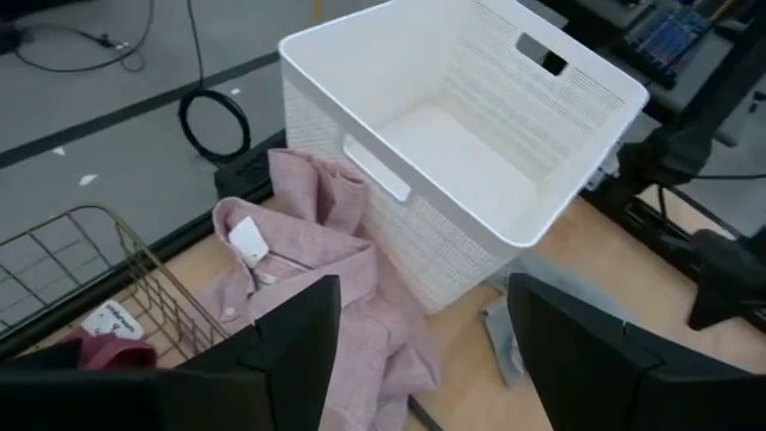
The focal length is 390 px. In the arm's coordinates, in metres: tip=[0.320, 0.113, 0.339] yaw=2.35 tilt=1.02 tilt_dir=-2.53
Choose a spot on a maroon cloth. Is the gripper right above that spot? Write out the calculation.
Maroon cloth: pixel (114, 351)
Spot straight below the gripper: below the picture
Error right in the picture ≈ -0.165 m
Error up in the picture ≈ 0.049 m
Picture right, in the arm's axes = (cos(yaw), sin(yaw)) = (cos(2.35), sin(2.35)) = (-0.703, 0.711)
Picture up, in the arm's axes = (-sin(yaw), cos(yaw)) = (-0.711, -0.703)
Move = error right × picture right + error up × picture up = -0.165 × (-0.703, 0.711) + 0.049 × (-0.711, -0.703) = (0.081, -0.152) m
Target = tip + move = (0.320, 0.113) + (0.081, -0.152) = (0.401, -0.039) m
Distance to move = √(0.081² + (-0.152)²) = 0.172 m
Lined up (within 0.02 m)? 0.172 ≥ 0.02, so no
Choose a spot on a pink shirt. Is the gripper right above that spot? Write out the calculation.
Pink shirt: pixel (323, 263)
Spot straight below the gripper: below the picture
Error right in the picture ≈ -0.009 m
Error up in the picture ≈ 0.139 m
Picture right, in the arm's axes = (cos(yaw), sin(yaw)) = (cos(2.35), sin(2.35)) = (-0.703, 0.711)
Picture up, in the arm's axes = (-sin(yaw), cos(yaw)) = (-0.711, -0.703)
Move = error right × picture right + error up × picture up = -0.009 × (-0.703, 0.711) + 0.139 × (-0.711, -0.703) = (-0.093, -0.104) m
Target = tip + move = (0.320, 0.113) + (-0.093, -0.104) = (0.227, 0.009) m
Distance to move = √((-0.093)² + (-0.104)²) = 0.140 m
Lined up (within 0.02 m)? 0.140 ≥ 0.02, so no
